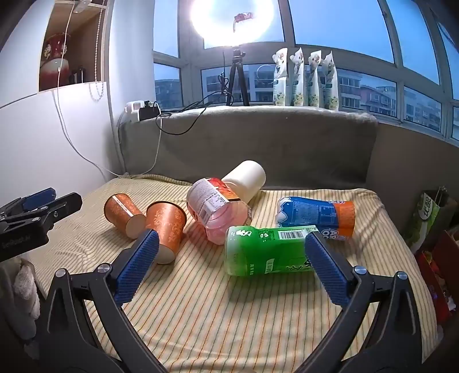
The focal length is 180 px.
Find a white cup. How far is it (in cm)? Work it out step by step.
Pixel: (247, 178)
Edge pixels: (235, 167), (258, 190)
Span in pixels = sqrt((258 - 235)**2 + (190 - 167)**2) = 33 px
Physical span ~ 6.8 cm
Distance = focal length * physical span / span in pixels = 180 * 6.8 / 33 = 37.1 cm
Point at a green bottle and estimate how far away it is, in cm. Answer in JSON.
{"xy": [252, 250], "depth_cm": 18.5}
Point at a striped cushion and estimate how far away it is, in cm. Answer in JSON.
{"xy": [200, 318], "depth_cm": 15.4}
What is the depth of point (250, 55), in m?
0.976
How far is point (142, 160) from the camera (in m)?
0.568
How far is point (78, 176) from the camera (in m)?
0.441
